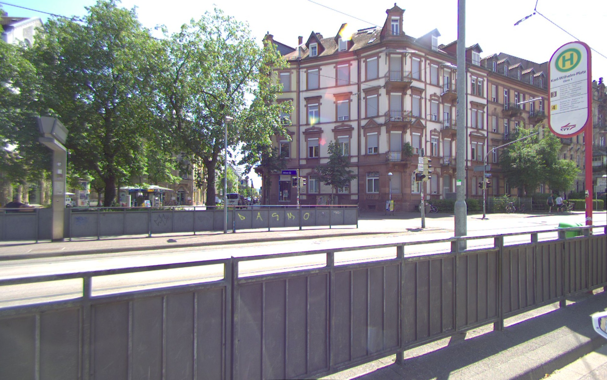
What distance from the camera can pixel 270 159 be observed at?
30.1 meters

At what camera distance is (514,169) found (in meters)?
35.1

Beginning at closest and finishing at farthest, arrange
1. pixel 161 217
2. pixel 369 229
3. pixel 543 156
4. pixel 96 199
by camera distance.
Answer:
pixel 161 217
pixel 369 229
pixel 543 156
pixel 96 199

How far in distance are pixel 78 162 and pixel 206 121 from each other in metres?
7.79

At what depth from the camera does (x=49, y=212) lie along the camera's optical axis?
29.8 ft

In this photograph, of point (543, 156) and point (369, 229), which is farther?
point (543, 156)

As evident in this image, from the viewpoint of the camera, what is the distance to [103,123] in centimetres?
1696

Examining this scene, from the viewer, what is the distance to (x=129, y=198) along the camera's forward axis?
131 ft

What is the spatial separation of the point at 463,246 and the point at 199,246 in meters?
7.71

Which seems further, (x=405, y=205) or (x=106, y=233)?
(x=405, y=205)

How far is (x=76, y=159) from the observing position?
59.2 feet

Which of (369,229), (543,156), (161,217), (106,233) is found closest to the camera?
(106,233)

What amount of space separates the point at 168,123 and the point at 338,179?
1534 cm

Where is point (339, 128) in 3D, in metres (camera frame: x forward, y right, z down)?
(32.61, 3.54, -6.38)

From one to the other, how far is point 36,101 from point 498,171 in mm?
40387

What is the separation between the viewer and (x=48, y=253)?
7505mm

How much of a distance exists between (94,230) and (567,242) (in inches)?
449

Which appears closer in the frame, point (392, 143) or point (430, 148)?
point (392, 143)

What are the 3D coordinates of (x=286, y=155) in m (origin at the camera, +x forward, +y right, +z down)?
(34.63, -2.09, -3.90)

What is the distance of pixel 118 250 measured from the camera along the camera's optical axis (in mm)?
8282

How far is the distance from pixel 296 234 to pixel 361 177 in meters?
21.6

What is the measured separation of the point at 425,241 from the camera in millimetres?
9923

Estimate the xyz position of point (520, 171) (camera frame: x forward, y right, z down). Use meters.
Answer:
(33.20, 22.89, -2.12)
